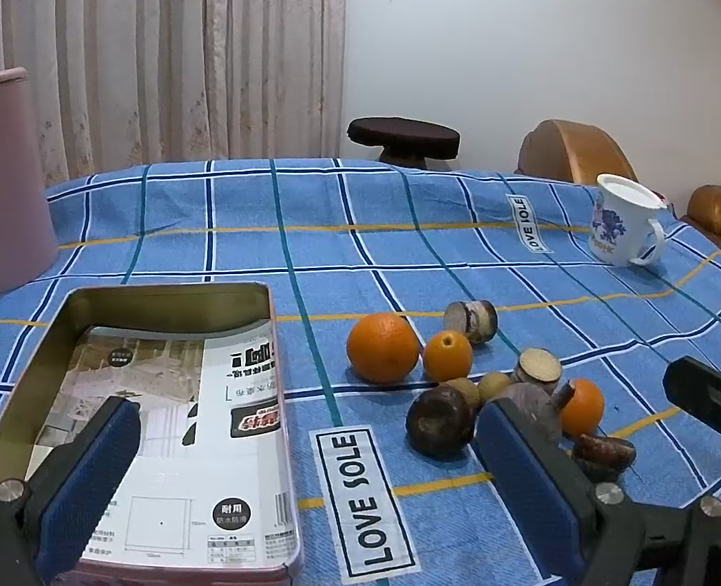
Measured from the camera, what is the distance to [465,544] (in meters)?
0.179

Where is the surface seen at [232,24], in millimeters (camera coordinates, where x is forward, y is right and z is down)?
(1375, -476, -1067)

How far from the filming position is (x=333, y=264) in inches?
16.10

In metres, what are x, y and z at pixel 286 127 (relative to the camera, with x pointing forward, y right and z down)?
(2.092, -0.374, -0.873)

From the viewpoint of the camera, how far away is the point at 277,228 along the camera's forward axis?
1.485ft

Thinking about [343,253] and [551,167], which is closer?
[343,253]

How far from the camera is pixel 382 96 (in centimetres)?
253.0

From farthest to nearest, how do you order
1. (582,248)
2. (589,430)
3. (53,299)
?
(582,248) > (53,299) > (589,430)

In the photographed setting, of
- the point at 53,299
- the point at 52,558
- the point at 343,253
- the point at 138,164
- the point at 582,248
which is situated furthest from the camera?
the point at 138,164

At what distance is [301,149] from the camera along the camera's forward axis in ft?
7.436

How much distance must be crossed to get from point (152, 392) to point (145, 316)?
0.063m

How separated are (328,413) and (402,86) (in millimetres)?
2643

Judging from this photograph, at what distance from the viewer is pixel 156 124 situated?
1.219 m

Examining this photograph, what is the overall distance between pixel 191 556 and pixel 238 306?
0.174 m

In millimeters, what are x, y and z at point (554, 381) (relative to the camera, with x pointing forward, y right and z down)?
(255, 129, 58)

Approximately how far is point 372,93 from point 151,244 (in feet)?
8.139

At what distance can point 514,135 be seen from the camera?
243.8 centimetres

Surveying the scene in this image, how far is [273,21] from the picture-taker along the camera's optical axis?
1682mm

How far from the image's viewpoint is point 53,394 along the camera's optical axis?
21.4 centimetres

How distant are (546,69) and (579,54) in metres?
0.251

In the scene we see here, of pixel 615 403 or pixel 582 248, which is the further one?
pixel 582 248

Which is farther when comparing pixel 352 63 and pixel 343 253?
pixel 352 63

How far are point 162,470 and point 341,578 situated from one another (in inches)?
4.32
